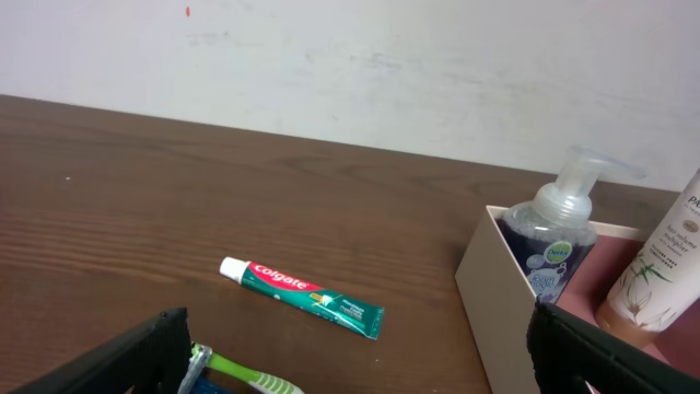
**Question:** The bottle at (x=548, y=231) — left of the gripper or not? Write 1 for yes and 0 for no.
**Answer:** 0

**Question:** Work out how far left or right the tube at (x=356, y=315) is from the claw. (Unit: metres) Tell me briefly.
**Answer:** Maybe 0.003 m right.

**Question:** Tell me how far into the scene the bottle at (x=548, y=231) sits, measured from the camera. (Unit: metres) Tell me briefly.
**Answer:** Depth: 0.284 m.

